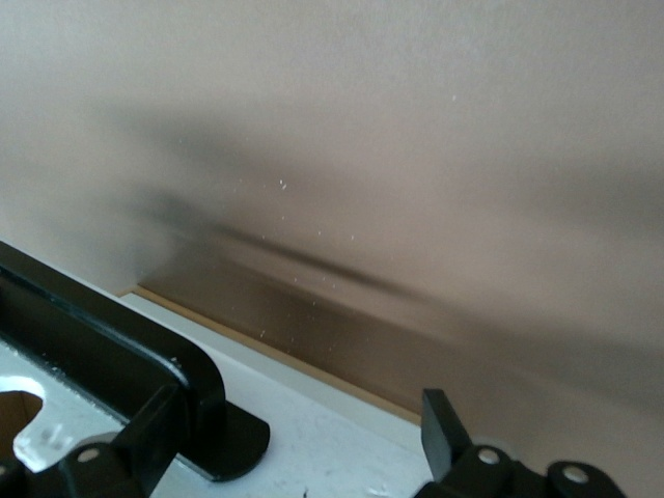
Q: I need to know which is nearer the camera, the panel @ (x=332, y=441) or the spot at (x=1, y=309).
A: The panel @ (x=332, y=441).
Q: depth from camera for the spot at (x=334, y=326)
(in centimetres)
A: About 29.5 cm.
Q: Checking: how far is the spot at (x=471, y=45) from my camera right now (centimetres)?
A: About 19.3 cm.
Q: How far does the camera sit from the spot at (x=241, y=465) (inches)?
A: About 4.7 in.
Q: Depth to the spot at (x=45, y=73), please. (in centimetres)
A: About 35.5 cm.
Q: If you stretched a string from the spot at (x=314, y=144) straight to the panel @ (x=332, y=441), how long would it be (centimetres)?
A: About 17.5 cm.
